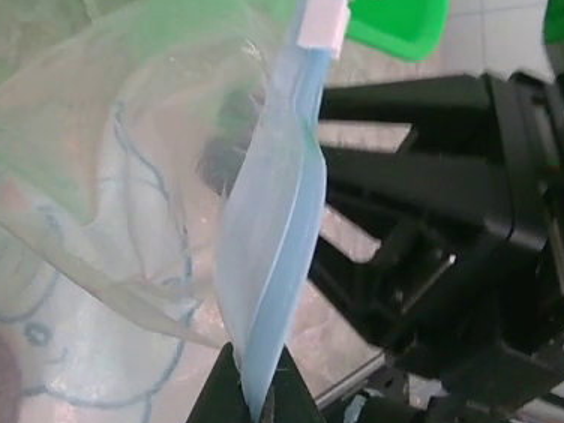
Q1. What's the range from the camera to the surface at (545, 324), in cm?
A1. 14.3cm.

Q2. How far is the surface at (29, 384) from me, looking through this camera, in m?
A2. Its depth is about 0.322m.

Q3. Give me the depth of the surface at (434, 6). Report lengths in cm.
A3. About 47.3cm.

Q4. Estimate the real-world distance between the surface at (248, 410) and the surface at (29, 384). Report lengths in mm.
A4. Approximately 290mm.

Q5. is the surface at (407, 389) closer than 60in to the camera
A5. Yes

